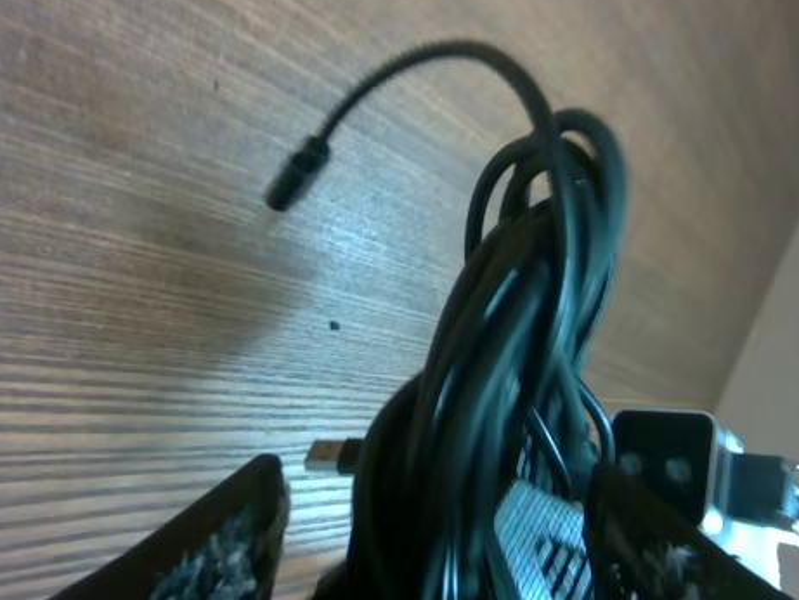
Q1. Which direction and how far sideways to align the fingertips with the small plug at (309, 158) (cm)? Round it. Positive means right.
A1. -5

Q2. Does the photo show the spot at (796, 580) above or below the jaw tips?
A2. below

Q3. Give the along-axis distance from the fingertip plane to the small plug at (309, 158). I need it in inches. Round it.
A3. 6

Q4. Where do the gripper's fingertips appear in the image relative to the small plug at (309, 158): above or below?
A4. below

